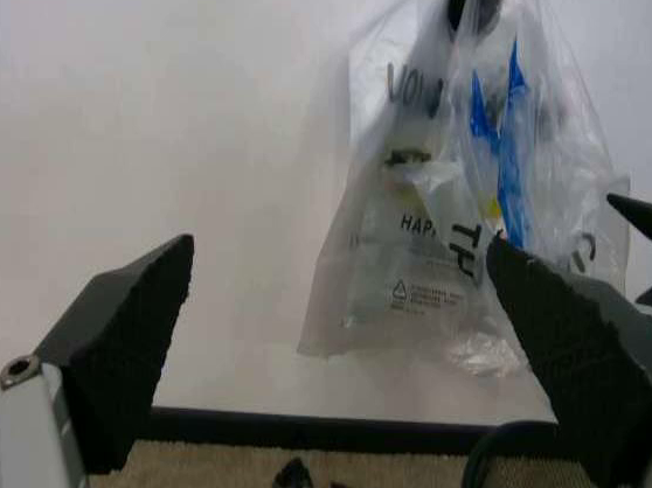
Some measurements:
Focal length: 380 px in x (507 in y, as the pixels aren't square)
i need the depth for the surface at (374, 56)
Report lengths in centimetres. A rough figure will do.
About 38 cm.

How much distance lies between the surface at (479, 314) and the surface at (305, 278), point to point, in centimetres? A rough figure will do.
About 24 cm.

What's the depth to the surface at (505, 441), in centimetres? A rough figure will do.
About 68 cm.

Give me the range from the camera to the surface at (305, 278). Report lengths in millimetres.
About 534 mm.

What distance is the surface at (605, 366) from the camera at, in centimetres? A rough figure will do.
About 8 cm.

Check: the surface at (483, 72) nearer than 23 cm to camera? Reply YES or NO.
NO.

